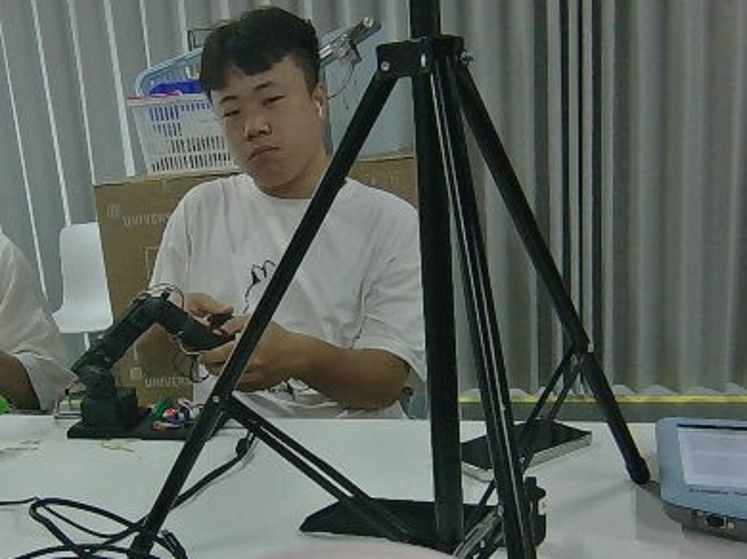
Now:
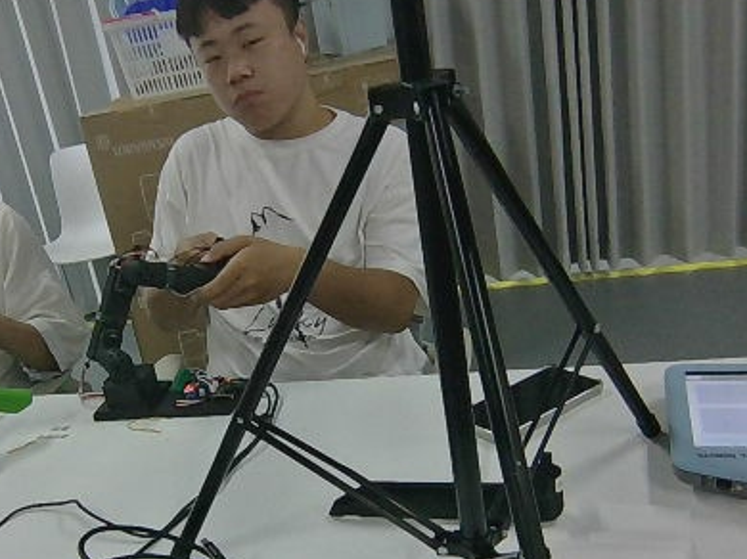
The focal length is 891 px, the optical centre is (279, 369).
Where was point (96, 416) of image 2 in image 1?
[70, 433]
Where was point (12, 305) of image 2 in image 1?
[1, 336]
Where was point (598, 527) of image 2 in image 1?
[581, 556]
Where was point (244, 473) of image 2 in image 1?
[217, 488]
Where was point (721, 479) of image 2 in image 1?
[712, 515]
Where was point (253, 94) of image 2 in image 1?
[269, 150]
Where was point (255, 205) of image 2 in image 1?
[257, 259]
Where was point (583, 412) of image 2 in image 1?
[570, 459]
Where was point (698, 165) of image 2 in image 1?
[693, 298]
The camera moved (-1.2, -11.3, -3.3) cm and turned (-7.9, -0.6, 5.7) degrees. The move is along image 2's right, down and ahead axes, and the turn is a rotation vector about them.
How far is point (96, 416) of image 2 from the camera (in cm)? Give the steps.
In image 1: (70, 433)
Lens distortion: small
Corrected for the turn = (70, 433) rotated by (7.9, 0.6, -5.7) degrees = (81, 330)
Disparity in y = 330 − 416 = -86 px
Pixels from centre = 330 − 369 = -39 px
Depth = (focal length × move down − pixels from centre × move ahead) ÷ disparity = (891 × (-11.3) − (-39) × (-3.3)) ÷ (-86) = (-10068.3 − 128.7) ÷ (-86) = -10197 ÷ (-86) = 118.6 cm
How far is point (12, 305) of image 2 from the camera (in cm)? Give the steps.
In image 1: (1, 336)
Lens distortion: small
Corrected for the turn = (1, 336) rotated by (7.9, 0.6, -5.7) degrees = (0, 240)
Disparity in y = 240 − 305 = -65 px
Pixels from centre = 240 − 369 = -129 px
Depth = (focal length × move down − pixels from centre × move ahead) ÷ disparity = (891 × (-11.3) − (-129) × (-3.3)) ÷ (-65) = (-10068.3 − 425.7) ÷ (-65) = -10494 ÷ (-65) = 161.4 cm
